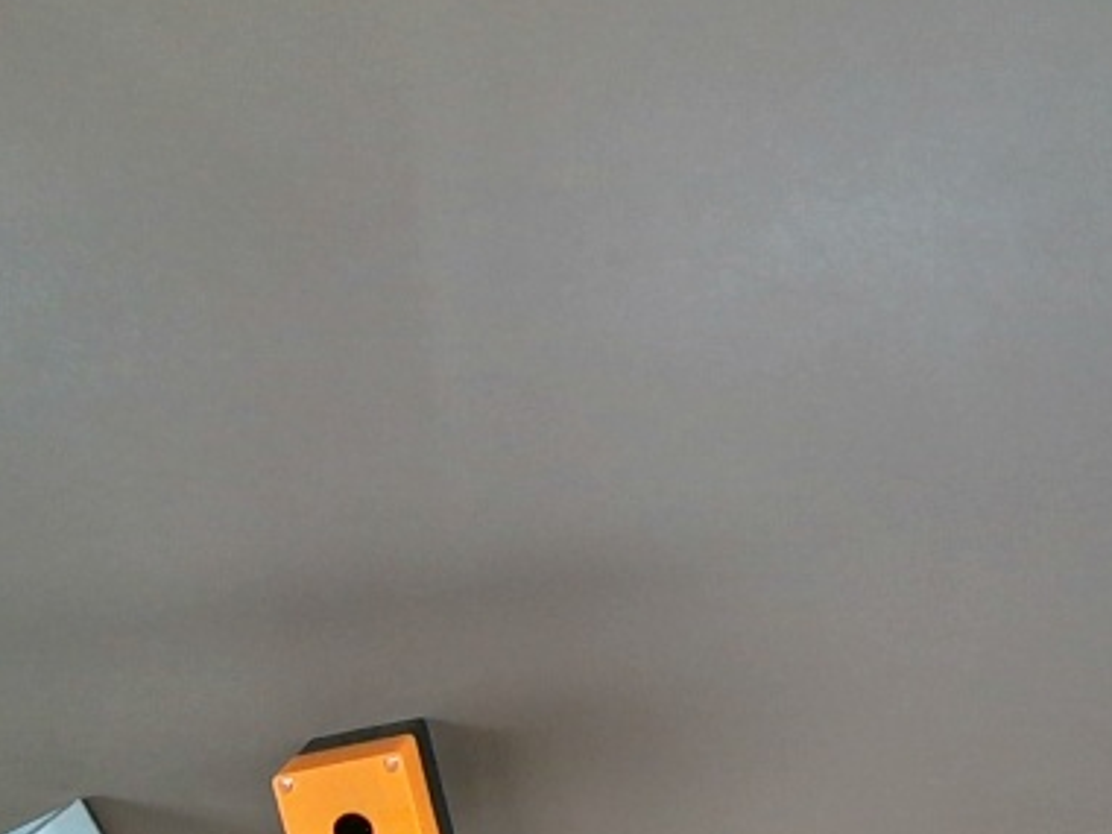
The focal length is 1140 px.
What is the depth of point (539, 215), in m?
0.622
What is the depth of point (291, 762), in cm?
61.9
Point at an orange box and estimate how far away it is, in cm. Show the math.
Pixel: (361, 797)
Edge pixels: (284, 830), (442, 799)
Apparent size = sqrt((442 - 284)^2 + (830 - 799)^2) = 161 px
True size ≈ 8.5 cm
Depth = focal length * true size / apparent size = 1140 * 8.5 / 161 = 60.2 cm
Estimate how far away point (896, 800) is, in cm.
67.3
